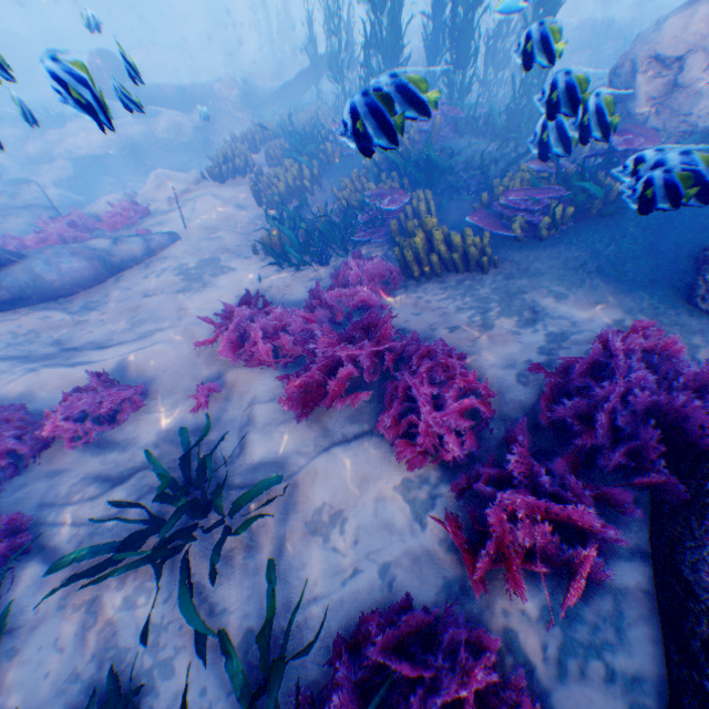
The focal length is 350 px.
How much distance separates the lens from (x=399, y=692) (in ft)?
7.14

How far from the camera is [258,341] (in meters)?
4.96

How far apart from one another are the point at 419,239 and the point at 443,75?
284 inches

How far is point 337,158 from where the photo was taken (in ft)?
31.8

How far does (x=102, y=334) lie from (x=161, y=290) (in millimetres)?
1375

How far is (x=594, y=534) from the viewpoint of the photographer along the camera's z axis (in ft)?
7.97

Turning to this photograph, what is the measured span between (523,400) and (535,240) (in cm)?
342

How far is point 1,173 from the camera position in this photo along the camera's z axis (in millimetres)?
15820

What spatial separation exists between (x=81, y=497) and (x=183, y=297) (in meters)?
3.98

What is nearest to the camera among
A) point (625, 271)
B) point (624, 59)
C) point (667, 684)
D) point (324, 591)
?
point (667, 684)

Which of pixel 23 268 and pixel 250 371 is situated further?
pixel 23 268

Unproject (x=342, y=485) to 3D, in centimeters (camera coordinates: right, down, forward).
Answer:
(-12, 130, 352)

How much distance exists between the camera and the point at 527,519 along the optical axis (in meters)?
2.55

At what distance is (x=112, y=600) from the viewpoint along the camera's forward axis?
3172 mm

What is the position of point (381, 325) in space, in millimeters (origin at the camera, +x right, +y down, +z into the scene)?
(338, -365, 4410)

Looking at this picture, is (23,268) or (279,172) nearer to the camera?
(23,268)

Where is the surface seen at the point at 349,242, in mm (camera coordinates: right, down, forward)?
(-114, -2582, 8141)

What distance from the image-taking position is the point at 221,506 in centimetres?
354

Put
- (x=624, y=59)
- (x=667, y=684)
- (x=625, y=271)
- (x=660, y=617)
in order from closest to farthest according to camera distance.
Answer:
(x=667, y=684) < (x=660, y=617) < (x=625, y=271) < (x=624, y=59)

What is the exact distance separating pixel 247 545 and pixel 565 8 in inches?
1597

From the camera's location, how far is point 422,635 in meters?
2.47

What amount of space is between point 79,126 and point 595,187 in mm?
25558

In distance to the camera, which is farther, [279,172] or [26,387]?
[279,172]
